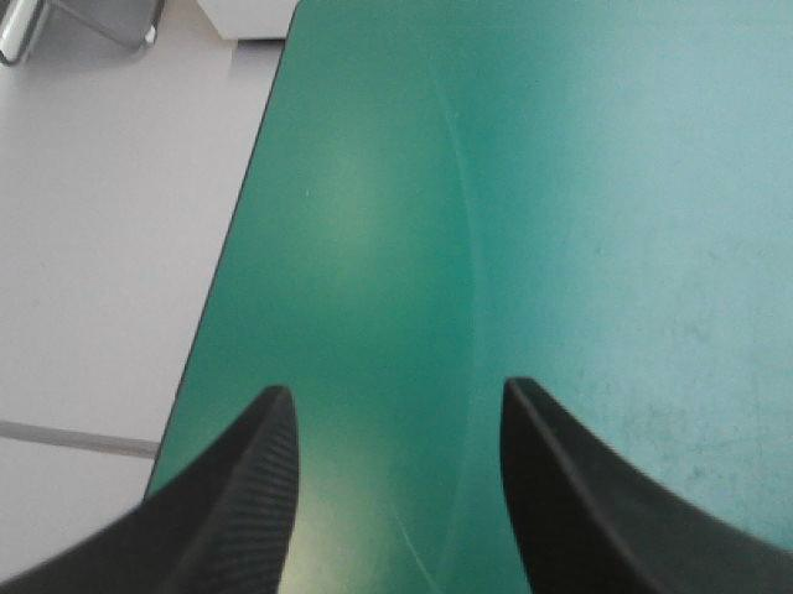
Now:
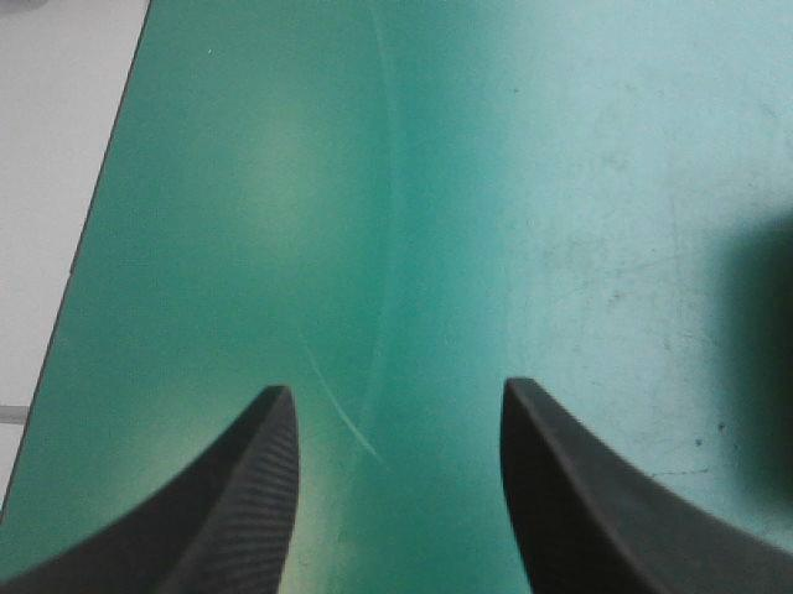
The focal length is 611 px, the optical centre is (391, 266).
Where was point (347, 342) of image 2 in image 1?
[429, 494]
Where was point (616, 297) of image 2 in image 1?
[696, 475]
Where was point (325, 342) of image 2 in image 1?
[408, 491]
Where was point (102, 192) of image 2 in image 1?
[211, 322]
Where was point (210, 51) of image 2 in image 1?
[311, 192]
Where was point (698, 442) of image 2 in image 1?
out of view
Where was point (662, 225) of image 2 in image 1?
[744, 403]
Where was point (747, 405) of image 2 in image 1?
out of view
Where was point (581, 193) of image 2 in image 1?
[662, 362]
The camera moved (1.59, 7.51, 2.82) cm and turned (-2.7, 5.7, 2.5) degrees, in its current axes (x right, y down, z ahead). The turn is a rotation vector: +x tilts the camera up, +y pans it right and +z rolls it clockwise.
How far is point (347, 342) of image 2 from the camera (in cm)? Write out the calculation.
Match in image 1: (429, 494)
Lens distortion: small
Corrected for the turn = (429, 494) rotated by (2.7, -5.7, -2.5) degrees = (377, 461)
Parallax in y = 461 - 342 = 119 px
Pixels from centre = 461 - 266 = 195 px
Depth = (focal length · move down - pixels from centre · move ahead) / parallax = (611 · 7.51 - 195 · 2.82) / 119 = (4588.61 - 549.9) / 119 = 4038.71 / 119 = 33.9 cm
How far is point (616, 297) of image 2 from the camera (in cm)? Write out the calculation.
Match in image 1: (696, 475)
Lens distortion: small
Corrected for the turn = (696, 475) rotated by (2.7, -5.7, -2.5) degrees = (627, 424)
Parallax in y = 424 - 297 = 127 px
Pixels from centre = 424 - 266 = 158 px
Depth = (focal length · move down - pixels from centre · move ahead) / parallax = (611 · 7.51 - 158 · 2.82) / 127 = (4588.61 - 445.56) / 127 = 4143.05 / 127 = 32.6 cm
